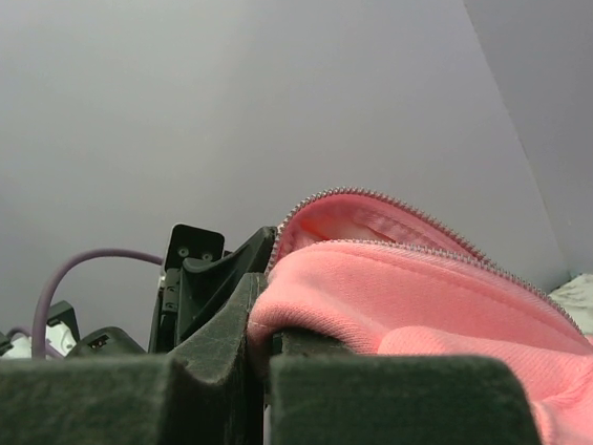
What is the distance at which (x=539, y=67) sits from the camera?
0.72 metres

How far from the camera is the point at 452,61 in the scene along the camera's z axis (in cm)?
78.0

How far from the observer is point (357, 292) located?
112 millimetres

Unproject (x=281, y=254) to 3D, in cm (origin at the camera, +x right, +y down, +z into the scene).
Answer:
(-0.6, 1.3, 17.0)

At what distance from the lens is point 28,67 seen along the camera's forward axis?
58.7cm

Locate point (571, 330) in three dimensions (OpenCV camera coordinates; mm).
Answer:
(82, 32, 121)

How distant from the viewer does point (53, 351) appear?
1.215 ft

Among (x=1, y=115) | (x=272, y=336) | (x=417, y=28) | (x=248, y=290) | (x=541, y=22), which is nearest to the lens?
(x=272, y=336)

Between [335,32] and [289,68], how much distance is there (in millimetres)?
109

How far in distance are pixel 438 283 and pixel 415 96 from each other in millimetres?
707

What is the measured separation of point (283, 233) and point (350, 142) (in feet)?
1.90

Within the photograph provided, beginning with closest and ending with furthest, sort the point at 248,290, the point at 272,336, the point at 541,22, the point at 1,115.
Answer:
the point at 272,336 → the point at 248,290 → the point at 1,115 → the point at 541,22

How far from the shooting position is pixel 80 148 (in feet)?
1.99

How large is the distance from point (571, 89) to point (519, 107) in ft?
0.36

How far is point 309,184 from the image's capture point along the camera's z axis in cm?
70.2

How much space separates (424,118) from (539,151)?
0.24 meters

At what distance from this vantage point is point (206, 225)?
0.66 metres

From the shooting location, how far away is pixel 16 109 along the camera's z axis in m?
0.58

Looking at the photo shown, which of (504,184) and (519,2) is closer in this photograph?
(519,2)

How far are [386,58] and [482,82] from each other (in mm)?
207

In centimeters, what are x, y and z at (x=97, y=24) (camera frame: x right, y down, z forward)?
(-29.8, -29.5, 61.1)

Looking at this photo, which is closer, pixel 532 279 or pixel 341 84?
pixel 341 84

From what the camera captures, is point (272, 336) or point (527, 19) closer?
point (272, 336)
